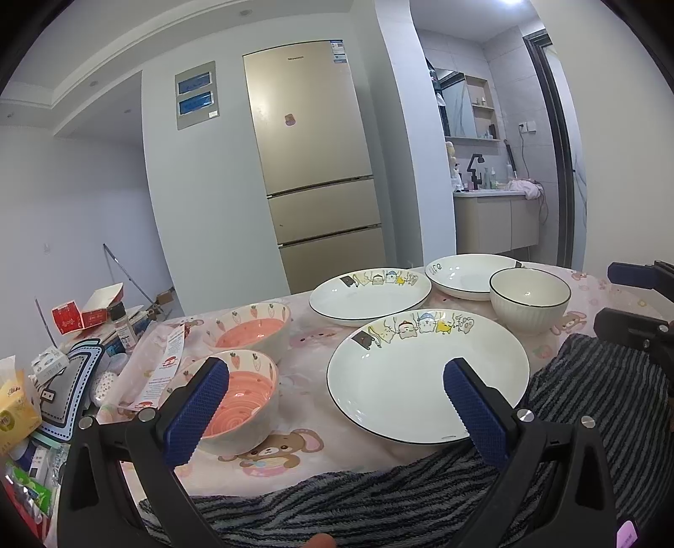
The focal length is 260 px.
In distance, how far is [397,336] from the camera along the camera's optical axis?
0.316m

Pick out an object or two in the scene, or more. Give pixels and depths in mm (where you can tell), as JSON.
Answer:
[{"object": "lettered white dish", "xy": [468, 274], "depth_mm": 485}, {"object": "small bottle", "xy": [122, 325], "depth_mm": 369}, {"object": "grey striped towel", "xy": [590, 405]}, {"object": "plain white bowl", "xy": [530, 297], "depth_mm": 297}]

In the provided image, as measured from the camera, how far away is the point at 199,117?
4.376 feet

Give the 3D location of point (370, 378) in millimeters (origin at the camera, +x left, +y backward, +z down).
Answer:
(-36, -261, 100)

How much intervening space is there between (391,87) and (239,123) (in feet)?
3.313

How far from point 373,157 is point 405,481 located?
6.017ft

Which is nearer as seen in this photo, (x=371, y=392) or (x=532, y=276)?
(x=371, y=392)

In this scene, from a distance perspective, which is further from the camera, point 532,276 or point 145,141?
point 145,141

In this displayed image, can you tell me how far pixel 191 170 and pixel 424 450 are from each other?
1917 millimetres

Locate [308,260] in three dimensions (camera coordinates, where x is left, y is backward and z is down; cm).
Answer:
(14.1, -127.4, -11.9)

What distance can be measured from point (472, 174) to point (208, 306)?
229.0 centimetres

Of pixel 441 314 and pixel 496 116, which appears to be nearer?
pixel 441 314

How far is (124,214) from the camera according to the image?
7.738ft

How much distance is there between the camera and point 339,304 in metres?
0.466

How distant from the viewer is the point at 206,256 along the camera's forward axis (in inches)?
66.40

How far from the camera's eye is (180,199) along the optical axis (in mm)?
1515

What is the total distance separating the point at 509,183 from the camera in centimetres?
152.9

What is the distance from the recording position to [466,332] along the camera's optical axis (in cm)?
28.5
